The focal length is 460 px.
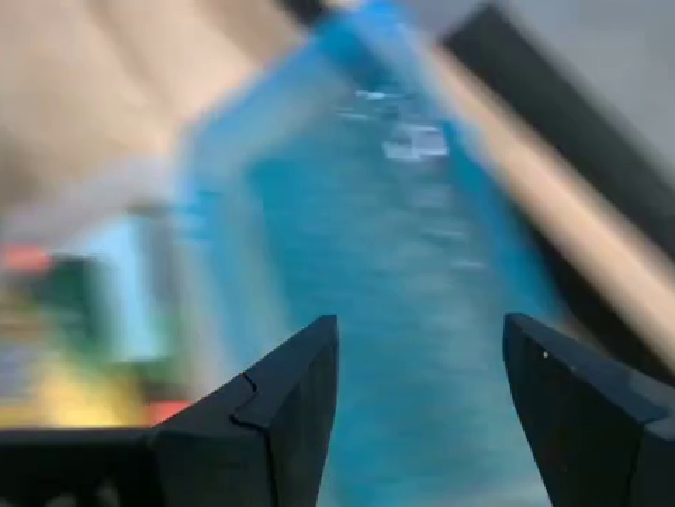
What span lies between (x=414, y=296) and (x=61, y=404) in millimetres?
229

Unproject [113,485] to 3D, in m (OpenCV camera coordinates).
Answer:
(-0.018, 0.018, 0.038)

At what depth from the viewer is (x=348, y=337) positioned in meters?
0.228

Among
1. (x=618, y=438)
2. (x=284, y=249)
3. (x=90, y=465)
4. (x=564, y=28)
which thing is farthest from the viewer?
(x=564, y=28)

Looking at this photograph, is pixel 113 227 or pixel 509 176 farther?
pixel 113 227

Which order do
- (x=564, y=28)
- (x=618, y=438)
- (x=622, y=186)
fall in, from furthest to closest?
1. (x=564, y=28)
2. (x=622, y=186)
3. (x=618, y=438)

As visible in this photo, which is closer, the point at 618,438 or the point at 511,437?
the point at 618,438

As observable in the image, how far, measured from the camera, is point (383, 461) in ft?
0.702

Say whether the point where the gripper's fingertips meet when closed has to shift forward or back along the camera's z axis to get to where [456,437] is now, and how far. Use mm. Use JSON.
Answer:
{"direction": "forward", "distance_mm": 96}

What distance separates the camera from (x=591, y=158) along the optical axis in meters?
0.206

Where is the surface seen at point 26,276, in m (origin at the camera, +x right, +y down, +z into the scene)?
(-0.205, 0.015, 0.322)

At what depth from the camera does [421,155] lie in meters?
0.229

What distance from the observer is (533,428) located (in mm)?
86

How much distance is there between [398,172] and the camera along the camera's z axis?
231mm

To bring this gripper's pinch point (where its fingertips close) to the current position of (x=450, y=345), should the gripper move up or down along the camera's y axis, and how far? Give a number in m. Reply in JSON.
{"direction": "down", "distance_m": 0.024}

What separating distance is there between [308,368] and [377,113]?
191 mm

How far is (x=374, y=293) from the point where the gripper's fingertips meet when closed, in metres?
0.118

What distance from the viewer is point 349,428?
0.727ft

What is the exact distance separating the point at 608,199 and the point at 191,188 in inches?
8.92

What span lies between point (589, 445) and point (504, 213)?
15.7cm

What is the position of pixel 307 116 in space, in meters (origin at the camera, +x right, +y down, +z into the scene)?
(-0.016, -0.077, 0.259)

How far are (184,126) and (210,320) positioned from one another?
122 mm

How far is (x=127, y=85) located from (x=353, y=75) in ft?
0.539

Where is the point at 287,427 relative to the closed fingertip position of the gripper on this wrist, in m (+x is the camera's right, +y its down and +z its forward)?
(-0.029, 0.006, -0.041)

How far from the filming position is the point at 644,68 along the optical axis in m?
0.985

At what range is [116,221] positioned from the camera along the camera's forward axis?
11.75 inches

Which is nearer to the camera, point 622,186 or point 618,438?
point 618,438
